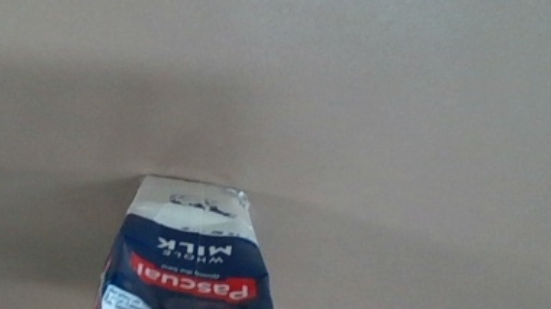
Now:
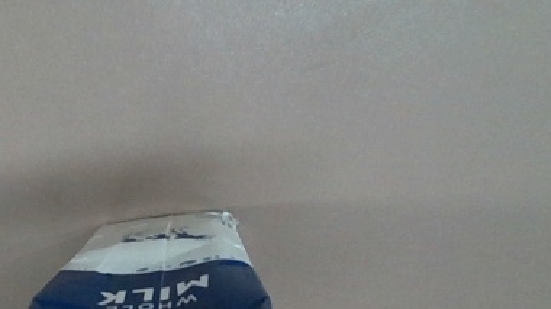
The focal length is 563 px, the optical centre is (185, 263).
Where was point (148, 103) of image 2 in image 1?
[210, 94]
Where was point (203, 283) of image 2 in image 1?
[228, 252]
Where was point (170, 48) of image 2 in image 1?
[239, 59]
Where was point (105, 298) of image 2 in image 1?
[161, 242]
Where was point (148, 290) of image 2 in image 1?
[190, 245]
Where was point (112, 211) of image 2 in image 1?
[157, 166]
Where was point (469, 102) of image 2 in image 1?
[441, 163]
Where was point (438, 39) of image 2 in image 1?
[434, 112]
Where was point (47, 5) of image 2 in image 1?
out of view
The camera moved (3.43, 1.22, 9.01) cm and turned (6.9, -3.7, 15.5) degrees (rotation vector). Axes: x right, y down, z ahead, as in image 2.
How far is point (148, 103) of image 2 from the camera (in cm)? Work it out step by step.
Same point in image 1: (210, 94)
Lens distortion: small
Corrected for the turn = (210, 94) rotated by (-6.9, 3.7, -15.5) degrees = (209, 159)
Disparity in x = 209 - 148 = 61 px
Pixels from centre = 209 - 185 = 24 px
Depth = (focal length * move right - pixels from centre * move ahead) / disparity = (563 * 3.43 - 24 * 9.01) / 61 = (1931.09 - 216.24) / 61 = 1714.85 / 61 = 28.1 cm
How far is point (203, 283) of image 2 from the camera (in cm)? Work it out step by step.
Same point in image 1: (228, 252)
Lens distortion: small
Corrected for the turn = (228, 252) rotated by (-6.9, 3.7, -15.5) degrees = (269, 303)
Disparity in x = 269 - 203 = 66 px
Pixels from centre = 269 - 185 = 84 px
Depth = (focal length * move right - pixels from centre * move ahead) / disparity = (563 * 3.43 - 84 * 9.01) / 66 = (1931.09 - 756.84) / 66 = 1174.25 / 66 = 17.8 cm
